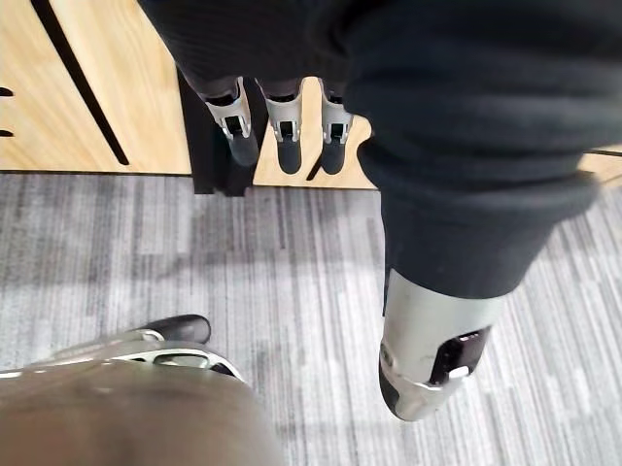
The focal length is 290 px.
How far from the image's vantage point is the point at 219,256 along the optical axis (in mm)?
639

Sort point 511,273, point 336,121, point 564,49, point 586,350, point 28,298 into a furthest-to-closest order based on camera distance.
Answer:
point 586,350 → point 28,298 → point 336,121 → point 511,273 → point 564,49

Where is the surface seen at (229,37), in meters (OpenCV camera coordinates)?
(-0.021, -0.049, 0.070)

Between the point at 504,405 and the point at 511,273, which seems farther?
the point at 504,405

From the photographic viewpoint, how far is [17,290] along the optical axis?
1.784ft

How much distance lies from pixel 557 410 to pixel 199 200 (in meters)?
1.026

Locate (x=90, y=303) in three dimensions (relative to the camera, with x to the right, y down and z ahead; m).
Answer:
(-0.437, 0.117, 0.564)

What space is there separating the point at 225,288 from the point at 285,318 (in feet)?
0.468

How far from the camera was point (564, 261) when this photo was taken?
0.861m

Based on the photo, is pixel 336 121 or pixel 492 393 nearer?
pixel 336 121

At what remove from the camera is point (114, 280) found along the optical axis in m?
0.582

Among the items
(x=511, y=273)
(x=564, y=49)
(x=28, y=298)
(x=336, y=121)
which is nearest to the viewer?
(x=564, y=49)

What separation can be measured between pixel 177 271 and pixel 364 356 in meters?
0.448

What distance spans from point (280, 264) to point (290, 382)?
0.248m

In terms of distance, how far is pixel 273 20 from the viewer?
0.064 metres

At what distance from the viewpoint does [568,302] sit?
32.67 inches

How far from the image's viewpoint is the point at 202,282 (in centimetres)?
61.5

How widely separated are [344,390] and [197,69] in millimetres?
672

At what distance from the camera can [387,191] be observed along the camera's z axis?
6.8 centimetres

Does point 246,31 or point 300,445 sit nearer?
point 246,31

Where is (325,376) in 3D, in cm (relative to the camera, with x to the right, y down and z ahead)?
(1.3, 29.0, 63.5)

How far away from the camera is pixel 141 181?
649 mm

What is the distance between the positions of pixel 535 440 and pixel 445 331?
93.1 cm
